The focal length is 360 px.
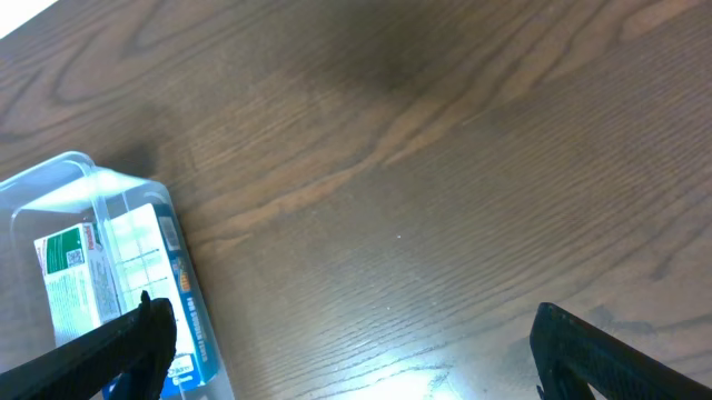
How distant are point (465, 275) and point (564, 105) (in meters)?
0.164

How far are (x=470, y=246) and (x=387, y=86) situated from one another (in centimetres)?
15.9

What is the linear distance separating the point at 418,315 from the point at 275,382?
14.7 centimetres

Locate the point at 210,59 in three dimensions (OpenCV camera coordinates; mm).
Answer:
(-144, -141, 364)

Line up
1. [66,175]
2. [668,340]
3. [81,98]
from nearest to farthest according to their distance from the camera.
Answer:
[668,340] → [66,175] → [81,98]

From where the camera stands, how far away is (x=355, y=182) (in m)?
0.327

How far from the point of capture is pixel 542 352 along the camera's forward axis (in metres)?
0.091

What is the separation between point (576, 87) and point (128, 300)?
428mm

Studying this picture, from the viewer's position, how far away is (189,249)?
0.354m

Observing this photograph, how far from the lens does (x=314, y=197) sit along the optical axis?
33.4 centimetres

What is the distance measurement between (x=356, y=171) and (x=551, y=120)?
6.67 inches

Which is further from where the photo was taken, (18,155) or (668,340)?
(18,155)

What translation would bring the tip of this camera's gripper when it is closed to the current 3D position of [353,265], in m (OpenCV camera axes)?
(0.001, 0.025, 0.228)

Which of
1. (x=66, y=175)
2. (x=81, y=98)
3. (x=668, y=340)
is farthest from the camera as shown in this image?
(x=81, y=98)

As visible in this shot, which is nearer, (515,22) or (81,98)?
(515,22)

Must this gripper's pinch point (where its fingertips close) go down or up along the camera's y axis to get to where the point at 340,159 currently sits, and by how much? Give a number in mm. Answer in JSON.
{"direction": "up", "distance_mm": 71}

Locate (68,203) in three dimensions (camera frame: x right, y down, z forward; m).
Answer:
(-0.273, 0.005, 0.343)

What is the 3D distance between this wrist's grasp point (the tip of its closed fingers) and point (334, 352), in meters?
0.250

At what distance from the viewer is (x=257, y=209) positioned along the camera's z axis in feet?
1.129

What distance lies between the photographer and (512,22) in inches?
12.19

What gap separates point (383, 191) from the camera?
322 mm

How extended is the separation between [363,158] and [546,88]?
0.543 ft

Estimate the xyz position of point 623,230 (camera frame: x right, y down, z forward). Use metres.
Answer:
(0.215, 0.025, 0.283)

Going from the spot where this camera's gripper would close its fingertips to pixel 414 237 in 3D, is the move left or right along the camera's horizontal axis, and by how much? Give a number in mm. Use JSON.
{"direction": "right", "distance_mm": 54}

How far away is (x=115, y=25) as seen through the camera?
1.276 ft

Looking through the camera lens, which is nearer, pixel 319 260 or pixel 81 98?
pixel 319 260

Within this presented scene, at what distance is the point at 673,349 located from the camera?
0.271m
